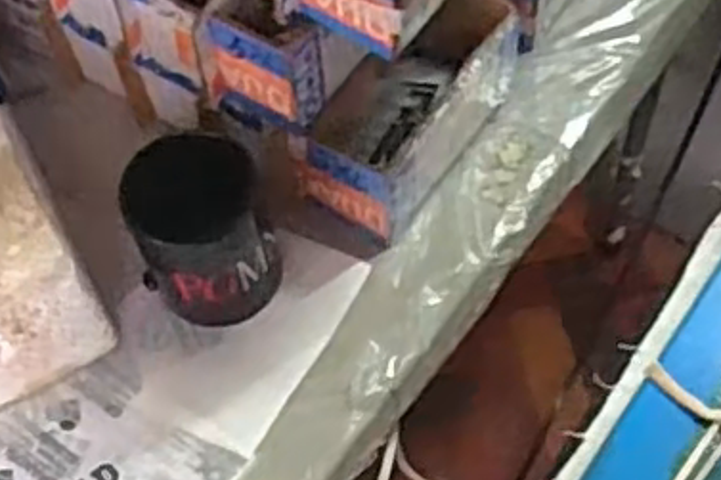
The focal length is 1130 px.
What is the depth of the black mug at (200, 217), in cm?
67.4
